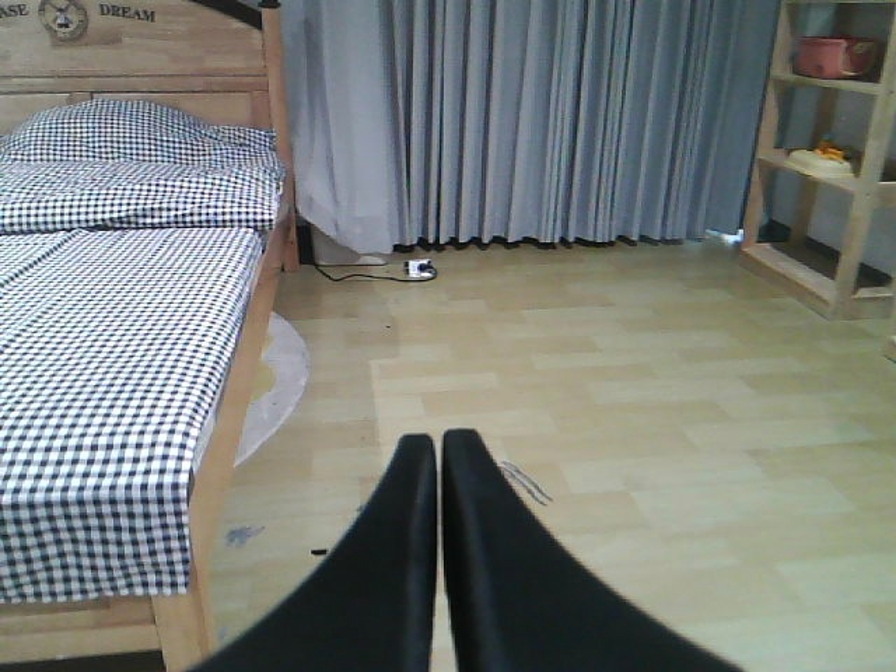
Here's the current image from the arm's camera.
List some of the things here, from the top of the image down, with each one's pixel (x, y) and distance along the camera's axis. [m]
1. wooden bed: [216, 63]; 2.609 m
2. wooden shelf: [788, 79]; 2.758 m
3. gray curtain: [433, 121]; 3.004 m
4. checkered pillow: [94, 129]; 2.378 m
5. wooden shelf: [777, 158]; 2.856 m
6. checkered bedding: [95, 163]; 2.149 m
7. white power strip: [422, 269]; 2.955 m
8. wooden shelf: [814, 289]; 2.645 m
9. checkered bedding: [116, 347]; 1.154 m

